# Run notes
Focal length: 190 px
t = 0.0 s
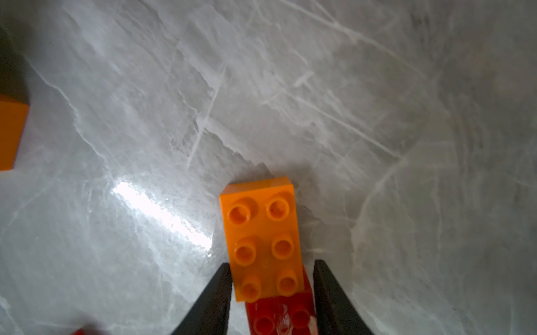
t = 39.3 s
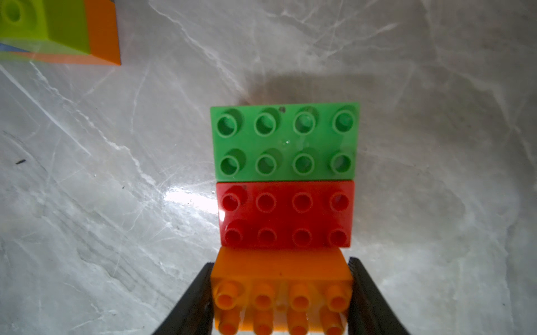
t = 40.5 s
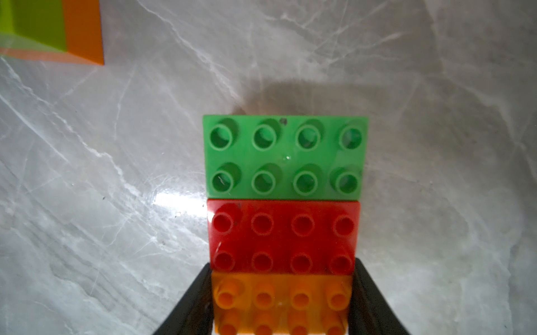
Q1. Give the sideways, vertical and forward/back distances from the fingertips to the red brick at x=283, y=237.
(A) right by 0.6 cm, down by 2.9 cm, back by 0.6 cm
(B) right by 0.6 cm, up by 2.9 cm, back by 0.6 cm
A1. (B)

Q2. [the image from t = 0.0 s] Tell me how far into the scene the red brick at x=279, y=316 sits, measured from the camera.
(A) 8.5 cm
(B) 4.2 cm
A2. (A)

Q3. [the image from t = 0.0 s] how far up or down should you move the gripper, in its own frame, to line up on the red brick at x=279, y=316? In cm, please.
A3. down by 0.6 cm

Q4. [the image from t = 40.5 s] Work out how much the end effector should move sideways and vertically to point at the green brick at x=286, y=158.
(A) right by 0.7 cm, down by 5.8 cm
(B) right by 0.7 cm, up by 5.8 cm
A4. (B)

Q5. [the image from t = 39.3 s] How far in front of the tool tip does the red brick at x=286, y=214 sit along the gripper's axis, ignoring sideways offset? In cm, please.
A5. 0.6 cm

